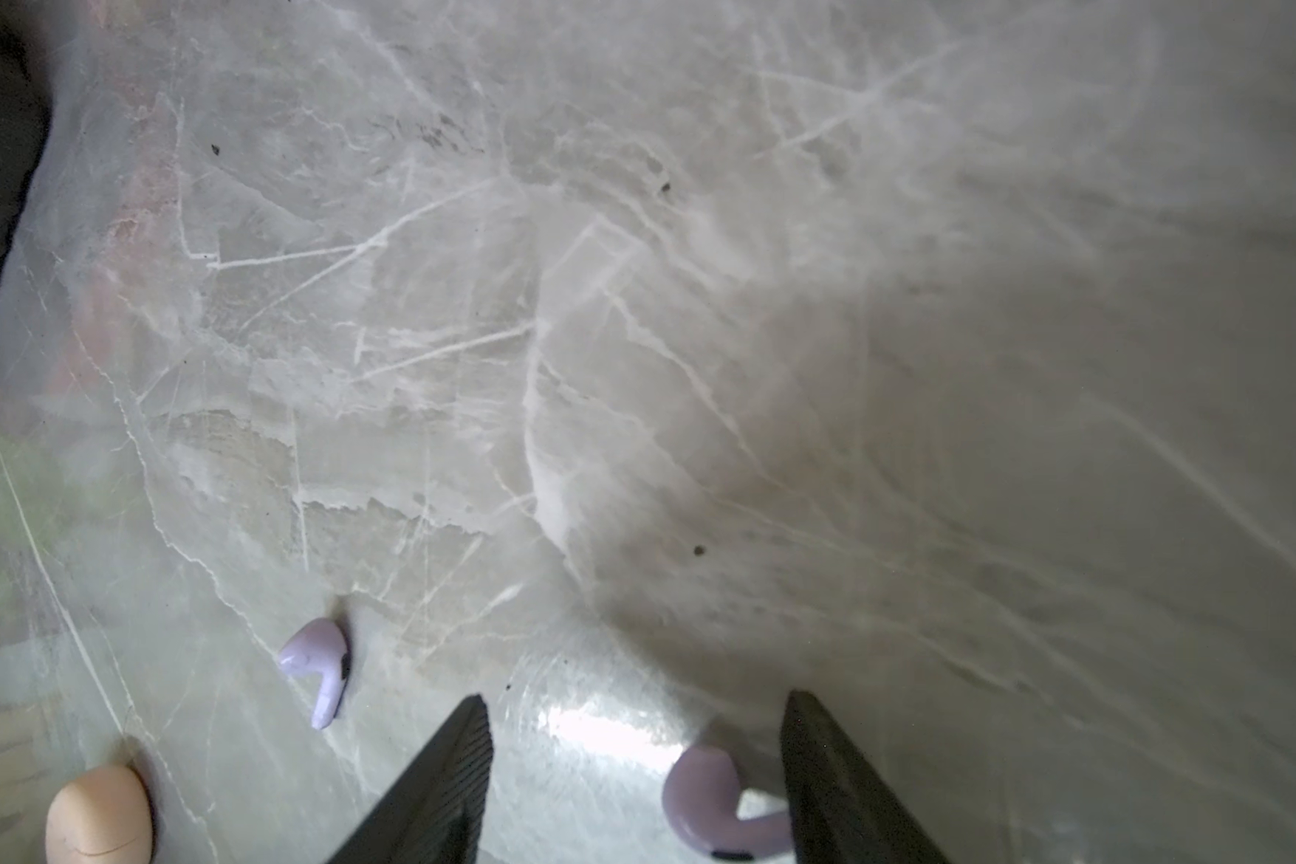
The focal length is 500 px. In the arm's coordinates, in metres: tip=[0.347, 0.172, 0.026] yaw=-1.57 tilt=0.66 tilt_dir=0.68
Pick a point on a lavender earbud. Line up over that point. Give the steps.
Lavender earbud: pixel (704, 806)
Where the gripper would land: (663, 690)
Error right in the image ~ 0.012 m
Error up in the image ~ -0.016 m
Image right, in the arm's axes = (cos(yaw), sin(yaw)) = (cos(-1.57), sin(-1.57)) = (0.001, -1.000)
Image up, in the arm's axes = (-sin(yaw), cos(yaw)) = (1.000, 0.001)
Move = error right * image right + error up * image up = 0.012 * (0.001, -1.000) + (-0.016) * (1.000, 0.001) = (-0.016, -0.012) m
Goal = tip + move = (0.347, 0.172) + (-0.016, -0.012) = (0.331, 0.160) m
Distance to move = sqrt((-0.016)**2 + (-0.012)**2) = 0.02000 m
Already lined up (within 0.02 m)? 0.02000 >= 0.02, so no
